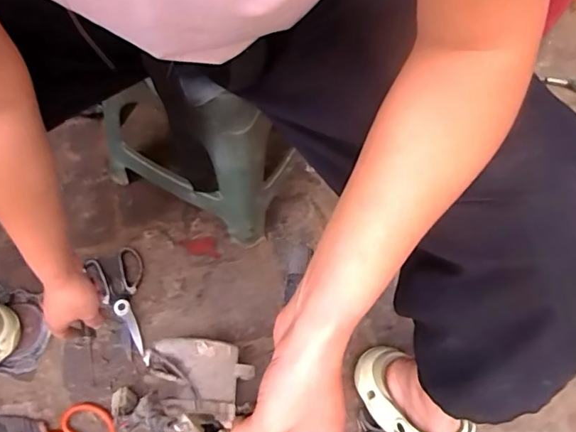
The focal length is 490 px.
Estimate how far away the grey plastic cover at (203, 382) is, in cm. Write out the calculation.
Edge pixels: (154, 374), (254, 374)
Physical span ≈ 13.0 cm
Span in pixels = 254 - 154 = 100 px
Distance = focal length * physical span / span in pixels = 490 * 13.0 / 100 = 63.7 cm
